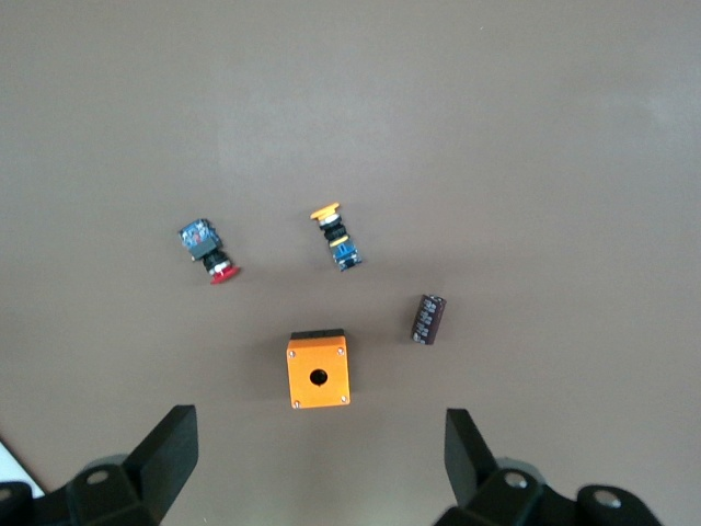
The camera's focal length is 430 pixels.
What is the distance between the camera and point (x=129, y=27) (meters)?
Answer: I'd estimate 0.490 m.
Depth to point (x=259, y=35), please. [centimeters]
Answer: 49.9 cm from the camera.
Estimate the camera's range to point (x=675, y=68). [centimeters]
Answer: Around 53.2 cm.
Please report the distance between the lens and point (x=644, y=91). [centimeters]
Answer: I'd estimate 53.5 cm.
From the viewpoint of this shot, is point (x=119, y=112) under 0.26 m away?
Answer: no
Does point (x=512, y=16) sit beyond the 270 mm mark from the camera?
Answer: yes
